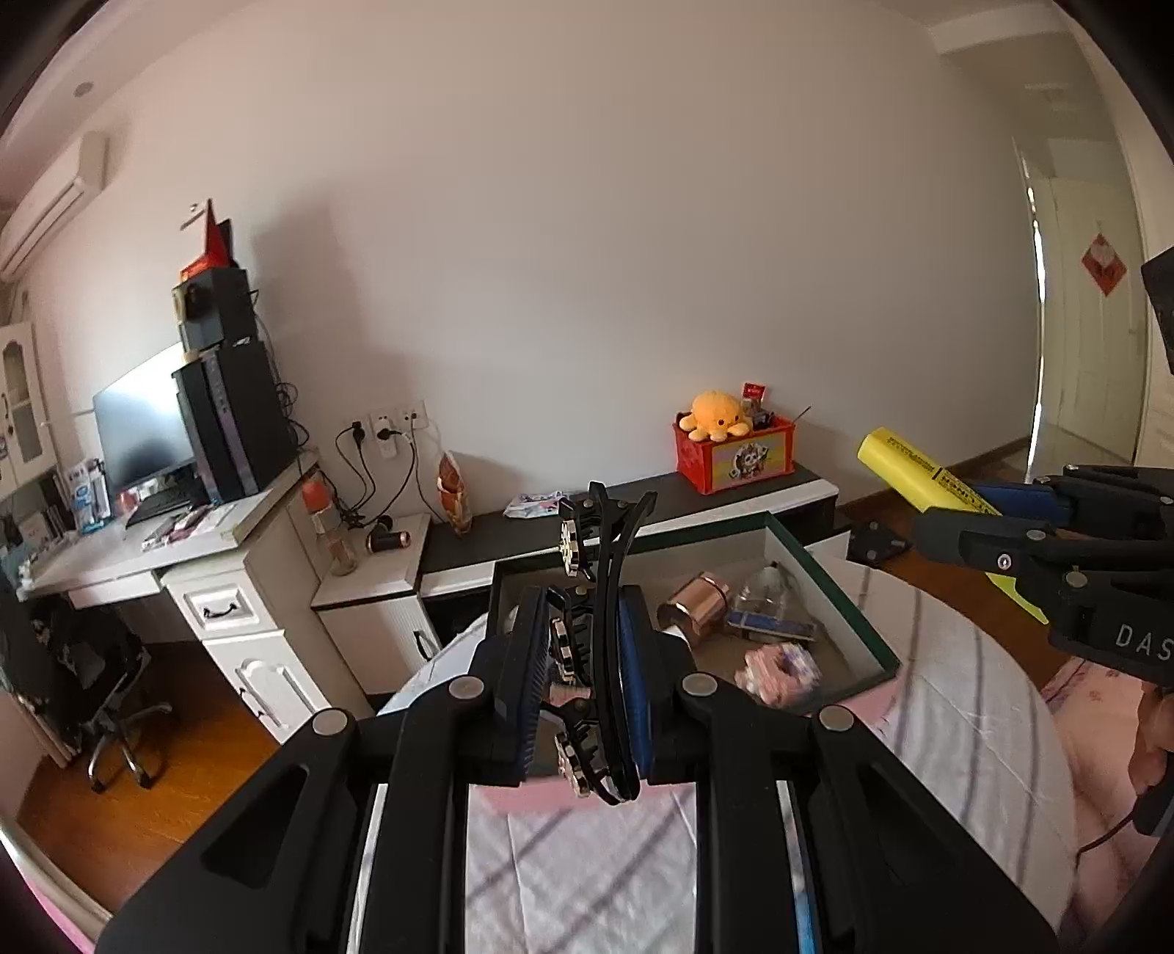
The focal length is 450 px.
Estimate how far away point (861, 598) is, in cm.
35.7
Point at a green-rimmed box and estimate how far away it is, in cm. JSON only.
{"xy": [853, 657], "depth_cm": 28.0}
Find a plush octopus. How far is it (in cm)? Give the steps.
Position in the image: (715, 419)
Endpoints: (679, 425), (741, 409)
Span in the image = √((741 − 679)² + (425 − 409)²) = 64 px
True span ≈ 18.4 cm
Distance from the camera = focal length × true span ÷ span in the image = 450 × 18.4 ÷ 64 = 129.4 cm
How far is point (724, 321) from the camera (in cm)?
130.3
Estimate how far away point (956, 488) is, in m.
0.12
